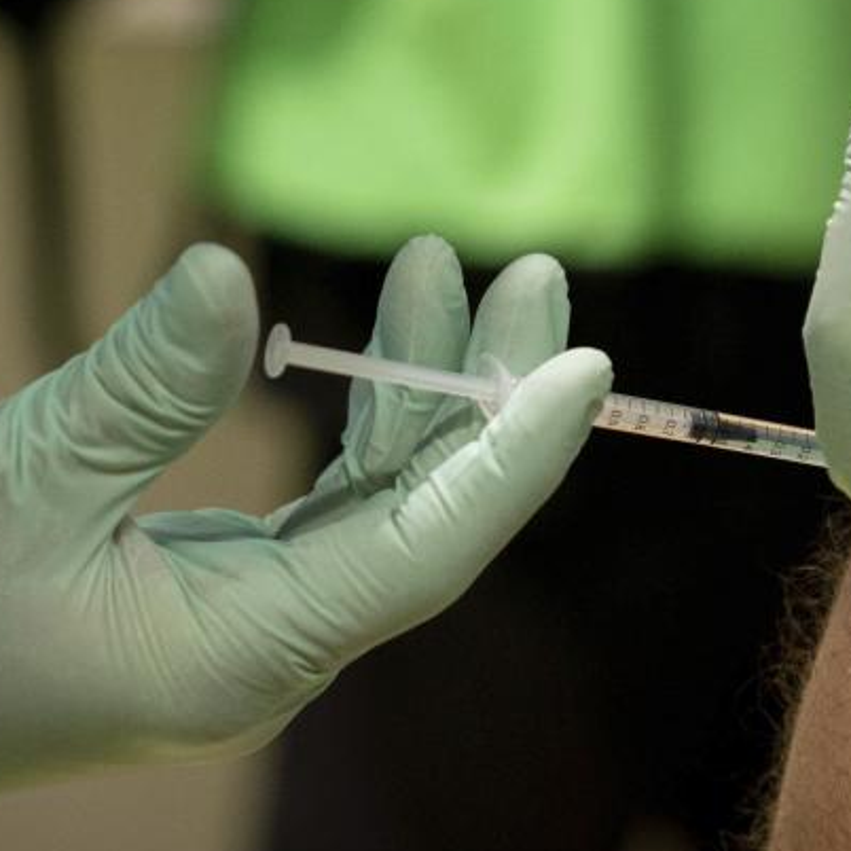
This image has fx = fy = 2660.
- In this image, is point (178, 394) over 90 centimetres away from the camera?
- No.
- More than 99 centimetres between the camera and the syringe?
- No.
- How far into the scene is point (28, 741), counting from the camera? Give it in cm.
- Around 54.9 centimetres.
- How far back from the lens is point (89, 608)? Give it in cm.
- Around 54.1 centimetres.
- Check: point (430, 494) nearer than 90 centimetres to camera?
- Yes.
- How far is point (430, 494) located from the syringe @ (606, 418)? Give it in cm.
- Around 5.9 centimetres.
